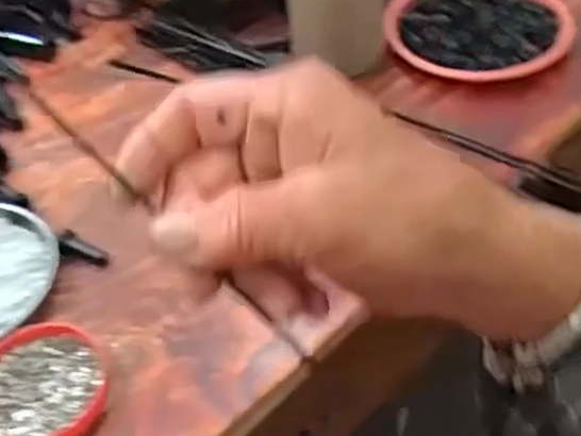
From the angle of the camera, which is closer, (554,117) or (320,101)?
(320,101)

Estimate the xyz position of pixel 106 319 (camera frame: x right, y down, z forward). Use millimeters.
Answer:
(-119, 66, 515)

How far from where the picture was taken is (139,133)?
0.872 feet

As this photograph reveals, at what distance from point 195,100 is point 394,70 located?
1.465 ft

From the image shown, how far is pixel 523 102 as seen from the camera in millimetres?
658

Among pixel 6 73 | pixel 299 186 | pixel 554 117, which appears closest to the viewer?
pixel 299 186

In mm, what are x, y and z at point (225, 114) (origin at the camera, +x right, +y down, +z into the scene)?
(-22, -34, 259)

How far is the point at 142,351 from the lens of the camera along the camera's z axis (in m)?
0.500

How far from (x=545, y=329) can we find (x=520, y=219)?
0.043 m

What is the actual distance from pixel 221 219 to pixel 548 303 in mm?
111

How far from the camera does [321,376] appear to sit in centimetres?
130.9

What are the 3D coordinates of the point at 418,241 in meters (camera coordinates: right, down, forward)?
(0.038, 0.007, 0.231)

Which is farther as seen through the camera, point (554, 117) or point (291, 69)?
point (554, 117)

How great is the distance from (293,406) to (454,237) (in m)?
1.132

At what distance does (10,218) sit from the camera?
583 mm

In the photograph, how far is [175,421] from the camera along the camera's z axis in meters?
0.455

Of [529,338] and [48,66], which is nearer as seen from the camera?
[529,338]

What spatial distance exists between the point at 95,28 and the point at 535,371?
61.1cm

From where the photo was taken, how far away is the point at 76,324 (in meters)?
0.499

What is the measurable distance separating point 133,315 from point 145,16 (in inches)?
14.42

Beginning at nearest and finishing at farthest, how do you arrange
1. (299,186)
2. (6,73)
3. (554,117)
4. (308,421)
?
1. (299,186)
2. (554,117)
3. (6,73)
4. (308,421)

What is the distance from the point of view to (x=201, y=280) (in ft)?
0.865

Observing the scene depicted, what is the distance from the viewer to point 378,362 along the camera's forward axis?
1299 mm
